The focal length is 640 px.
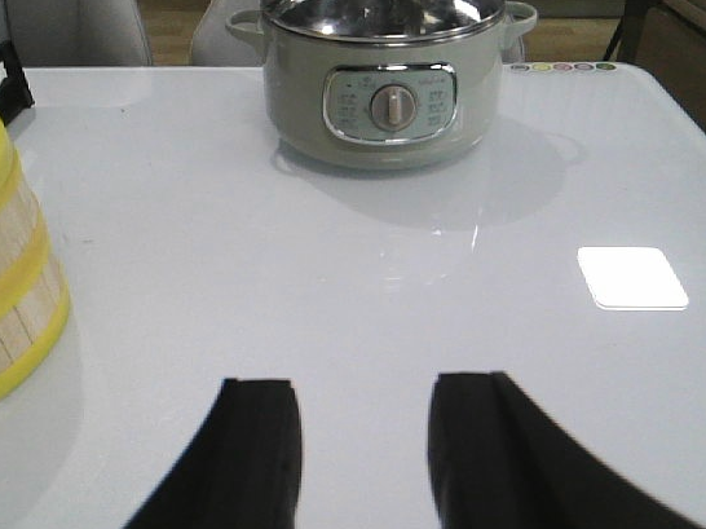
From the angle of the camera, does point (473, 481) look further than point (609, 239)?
No

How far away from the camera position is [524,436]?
0.093 m

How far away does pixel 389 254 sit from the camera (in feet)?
1.740

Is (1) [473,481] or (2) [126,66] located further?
(2) [126,66]

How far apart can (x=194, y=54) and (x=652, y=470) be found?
2.589 ft

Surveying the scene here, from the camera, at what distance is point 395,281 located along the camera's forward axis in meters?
0.502

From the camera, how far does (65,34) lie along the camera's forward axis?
949 mm

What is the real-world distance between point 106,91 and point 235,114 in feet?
0.606

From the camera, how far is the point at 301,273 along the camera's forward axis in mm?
514

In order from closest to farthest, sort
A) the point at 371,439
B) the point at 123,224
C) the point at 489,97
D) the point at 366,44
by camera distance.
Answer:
the point at 371,439, the point at 366,44, the point at 123,224, the point at 489,97

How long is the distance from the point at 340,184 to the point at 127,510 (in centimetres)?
35.8

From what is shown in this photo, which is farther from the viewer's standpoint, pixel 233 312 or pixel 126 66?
pixel 126 66

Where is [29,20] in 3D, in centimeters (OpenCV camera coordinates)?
(-49.0, -37.0, 96.4)

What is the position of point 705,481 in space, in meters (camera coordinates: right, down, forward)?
(0.199, 0.123, 0.366)

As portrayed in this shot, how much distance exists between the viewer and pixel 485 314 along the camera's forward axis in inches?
18.46

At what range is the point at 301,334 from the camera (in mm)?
460

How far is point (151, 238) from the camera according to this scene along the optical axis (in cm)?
55.6

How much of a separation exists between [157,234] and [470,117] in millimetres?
307

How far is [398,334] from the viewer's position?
0.456 metres

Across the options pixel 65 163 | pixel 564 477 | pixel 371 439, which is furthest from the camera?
pixel 65 163

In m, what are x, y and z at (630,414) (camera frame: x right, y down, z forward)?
(0.172, 0.093, 0.401)

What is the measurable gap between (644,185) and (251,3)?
61.9 cm

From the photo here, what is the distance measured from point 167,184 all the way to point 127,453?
31.1cm
